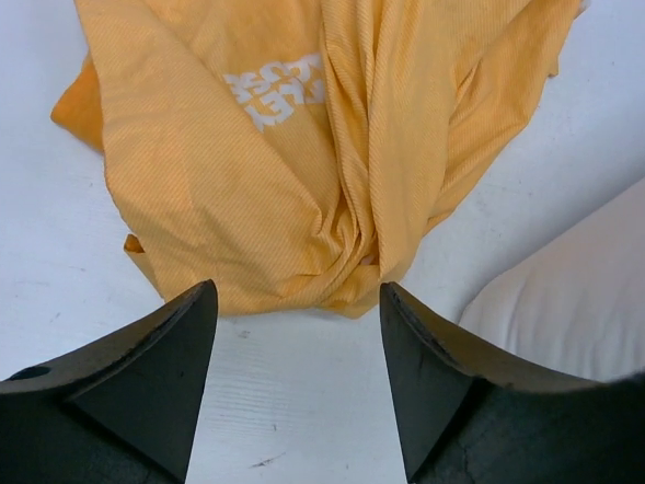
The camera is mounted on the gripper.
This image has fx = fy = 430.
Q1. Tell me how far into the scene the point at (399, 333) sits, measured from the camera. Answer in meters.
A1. Looks like 0.118 m.

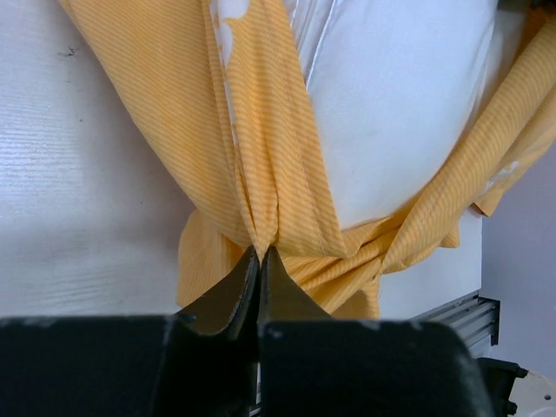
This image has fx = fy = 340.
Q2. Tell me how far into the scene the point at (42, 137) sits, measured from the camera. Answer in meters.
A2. Looks like 0.223 m.

